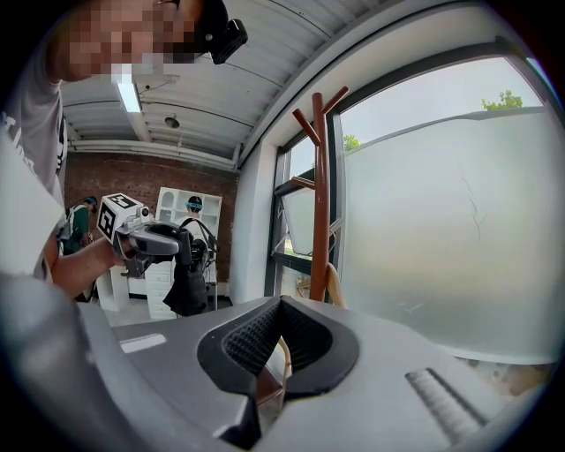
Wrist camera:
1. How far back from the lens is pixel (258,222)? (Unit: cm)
161.7 cm
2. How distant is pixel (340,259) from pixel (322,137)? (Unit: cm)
82.1 cm
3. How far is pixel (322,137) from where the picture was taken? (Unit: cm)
27.8 cm
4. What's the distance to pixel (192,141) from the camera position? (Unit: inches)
75.2 in
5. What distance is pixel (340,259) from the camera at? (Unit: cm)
89.5 cm
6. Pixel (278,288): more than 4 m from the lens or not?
no
